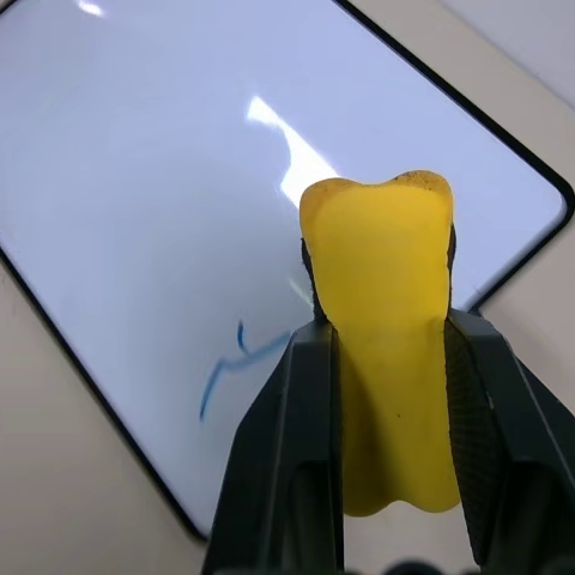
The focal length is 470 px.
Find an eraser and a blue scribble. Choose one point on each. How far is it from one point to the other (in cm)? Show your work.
Eraser: pixel (383, 349), depth ≈ 9.2 cm
Blue scribble: pixel (229, 368), depth ≈ 20.2 cm
Gap in the image plane ≈ 6.1 cm
Depth gap = 20.2 - 9.2 = 11.0 cm
Distance = √(gap in the image plane² + depth gap²) = √(6.1² + 11.0²) = 12.6 cm
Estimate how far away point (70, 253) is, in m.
0.222
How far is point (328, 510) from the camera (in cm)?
6.4
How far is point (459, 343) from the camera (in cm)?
8.5
